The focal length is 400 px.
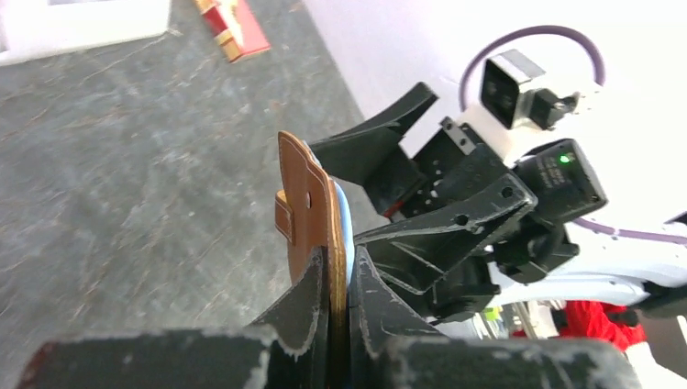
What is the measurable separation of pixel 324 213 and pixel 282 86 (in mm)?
424

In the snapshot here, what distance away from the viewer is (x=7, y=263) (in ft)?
0.711

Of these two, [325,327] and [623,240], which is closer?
[325,327]

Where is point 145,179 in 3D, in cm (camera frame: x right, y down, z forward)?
(-15.3, -1.2, 30.7)

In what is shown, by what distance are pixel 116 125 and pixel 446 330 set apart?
2.098 feet

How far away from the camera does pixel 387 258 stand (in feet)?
0.838

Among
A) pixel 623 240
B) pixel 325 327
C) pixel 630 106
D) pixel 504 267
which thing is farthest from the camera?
pixel 630 106

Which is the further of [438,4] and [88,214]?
[438,4]

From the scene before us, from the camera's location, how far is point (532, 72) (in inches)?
10.26

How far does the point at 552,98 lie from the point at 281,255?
0.930 ft

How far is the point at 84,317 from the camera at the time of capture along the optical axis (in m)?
0.239

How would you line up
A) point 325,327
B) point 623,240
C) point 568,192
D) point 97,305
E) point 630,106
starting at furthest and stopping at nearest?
point 630,106
point 623,240
point 568,192
point 97,305
point 325,327

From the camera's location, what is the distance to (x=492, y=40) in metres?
0.658

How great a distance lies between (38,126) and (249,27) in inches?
10.81

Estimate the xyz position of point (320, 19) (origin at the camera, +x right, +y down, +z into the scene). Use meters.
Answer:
(-0.041, -0.314, 0.720)

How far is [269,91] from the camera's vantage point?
498mm

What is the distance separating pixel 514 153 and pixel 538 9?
464 millimetres

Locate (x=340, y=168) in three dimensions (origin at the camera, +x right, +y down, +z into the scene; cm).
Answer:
(-0.2, -2.1, 32.0)

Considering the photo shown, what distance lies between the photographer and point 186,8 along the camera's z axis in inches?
16.37

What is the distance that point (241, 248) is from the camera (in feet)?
1.212

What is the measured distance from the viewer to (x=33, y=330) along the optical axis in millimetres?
216

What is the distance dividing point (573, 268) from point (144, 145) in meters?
0.435

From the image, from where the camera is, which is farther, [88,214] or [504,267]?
[504,267]
